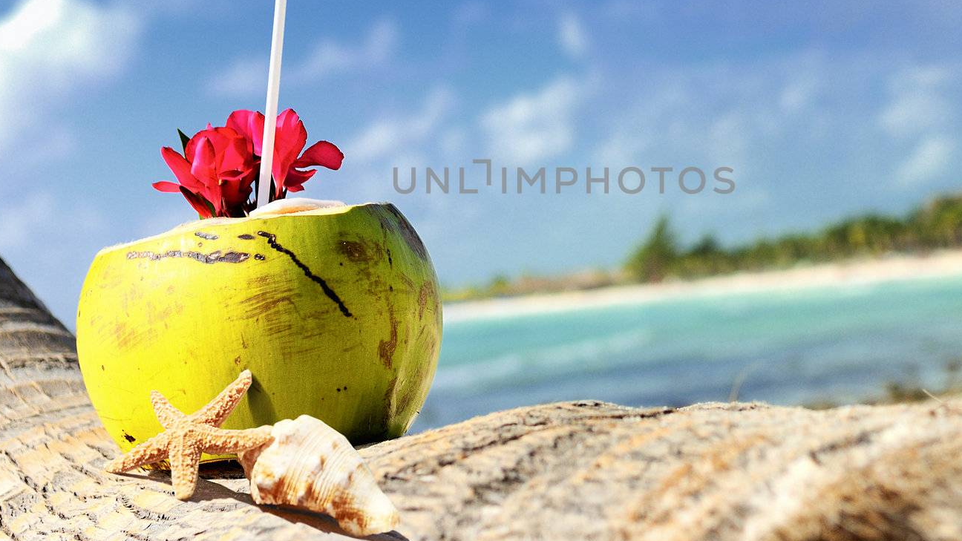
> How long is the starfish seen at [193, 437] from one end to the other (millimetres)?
Approximately 78 mm.
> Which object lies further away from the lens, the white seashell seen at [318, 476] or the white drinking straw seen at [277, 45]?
I'd go with the white drinking straw.
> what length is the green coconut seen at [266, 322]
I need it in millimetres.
I'd guess 177 mm.
